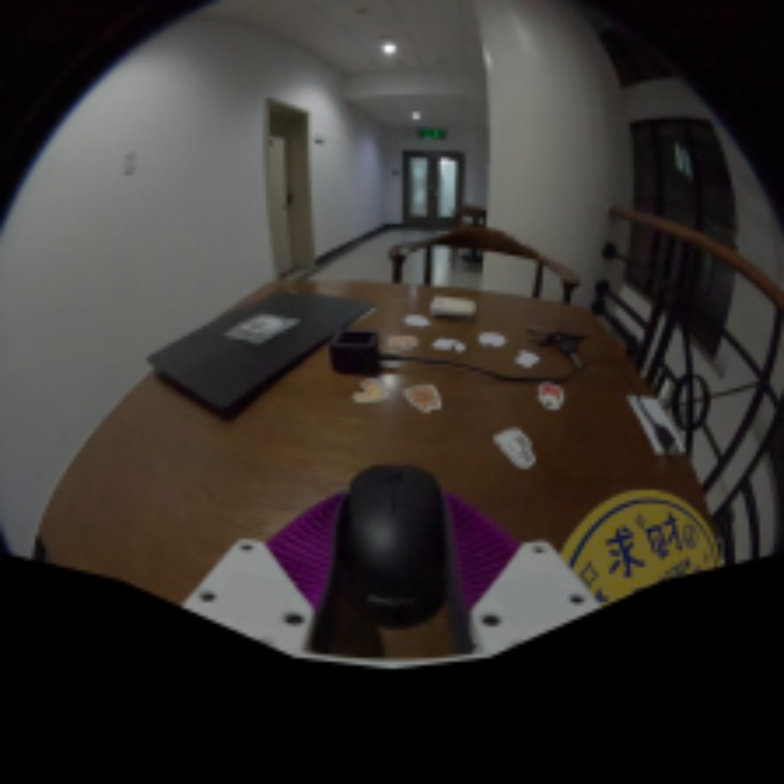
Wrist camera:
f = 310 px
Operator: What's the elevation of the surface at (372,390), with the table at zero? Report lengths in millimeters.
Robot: around 0 millimetres
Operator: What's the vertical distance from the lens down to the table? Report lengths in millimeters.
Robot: around 188 millimetres
